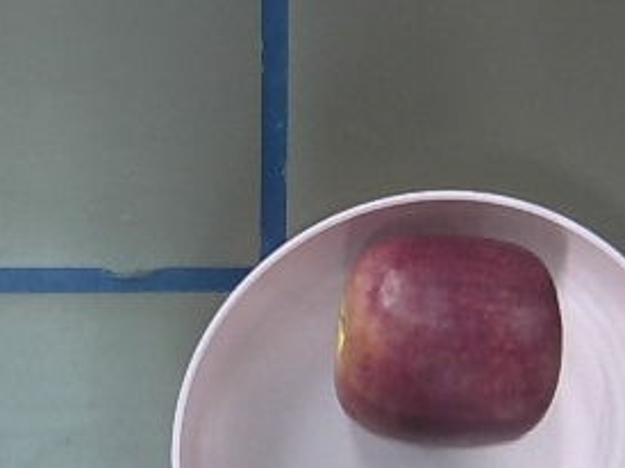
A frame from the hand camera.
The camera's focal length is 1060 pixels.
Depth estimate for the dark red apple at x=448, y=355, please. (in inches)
The camera is 13.0 in from the dark red apple at x=448, y=355.

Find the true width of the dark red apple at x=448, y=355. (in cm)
About 7.0 cm across.

